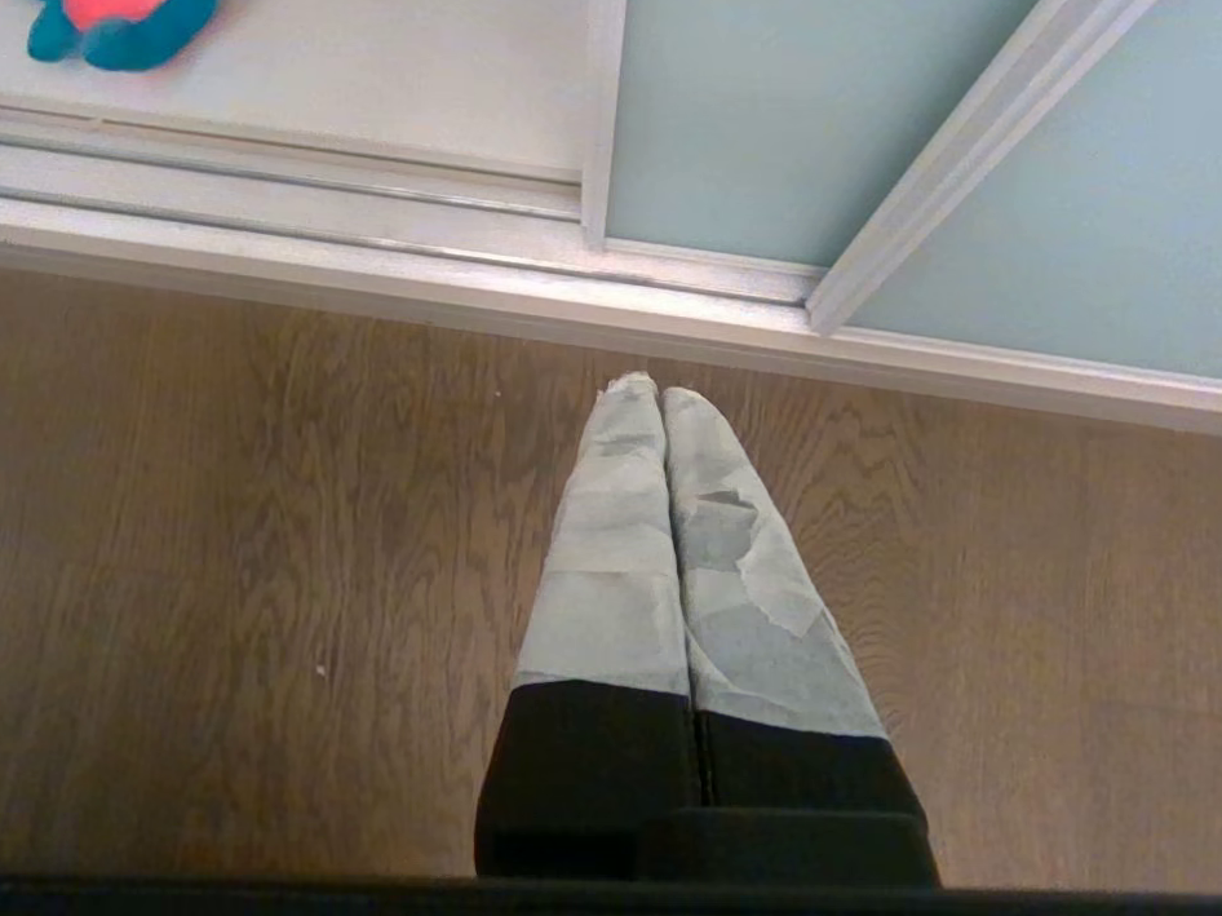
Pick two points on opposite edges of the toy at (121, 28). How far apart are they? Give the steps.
Physical size: about 10.7 cm
Edge pixels: (31, 28), (202, 28)
Size in the image = 202 - 31 = 171 px
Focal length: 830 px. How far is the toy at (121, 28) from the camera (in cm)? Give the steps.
Depth = focal length * physical size / size in the image = 830 * 10.7 / 171 = 51.9 cm
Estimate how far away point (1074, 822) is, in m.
0.57
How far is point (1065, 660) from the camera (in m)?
0.59
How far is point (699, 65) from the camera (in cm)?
36.6
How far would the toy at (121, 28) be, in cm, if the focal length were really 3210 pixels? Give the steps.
Depth = focal length * physical size / size in the image = 3210 * 10.7 / 171 = 200.9 cm
